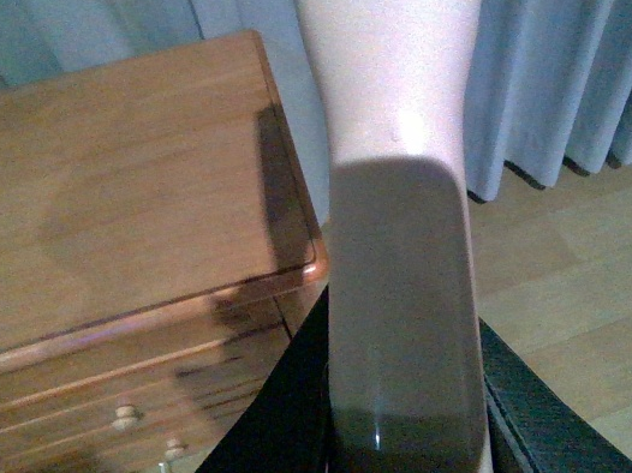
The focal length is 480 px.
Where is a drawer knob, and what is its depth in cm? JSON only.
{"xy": [127, 415], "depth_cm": 50.6}
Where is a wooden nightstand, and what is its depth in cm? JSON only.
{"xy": [142, 239], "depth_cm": 44.9}
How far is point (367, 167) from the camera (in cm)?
7.7
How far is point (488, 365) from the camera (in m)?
0.074
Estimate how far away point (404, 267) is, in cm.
7.1
